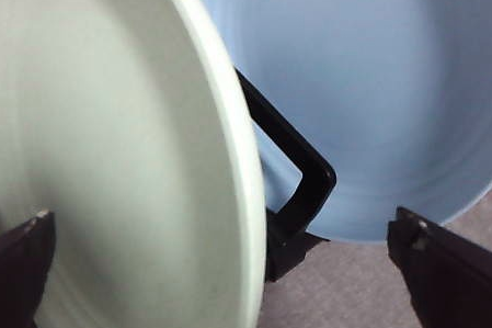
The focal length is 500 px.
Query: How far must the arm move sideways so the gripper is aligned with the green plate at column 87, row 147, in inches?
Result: 2.2 inches left
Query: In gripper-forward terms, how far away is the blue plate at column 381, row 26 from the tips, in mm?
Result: About 137 millimeters
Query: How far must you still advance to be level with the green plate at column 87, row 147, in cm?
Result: About 7.2 centimeters
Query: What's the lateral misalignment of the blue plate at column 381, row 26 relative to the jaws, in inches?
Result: 3.1 inches right
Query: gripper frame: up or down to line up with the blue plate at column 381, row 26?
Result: Up
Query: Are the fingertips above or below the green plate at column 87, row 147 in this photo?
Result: Below
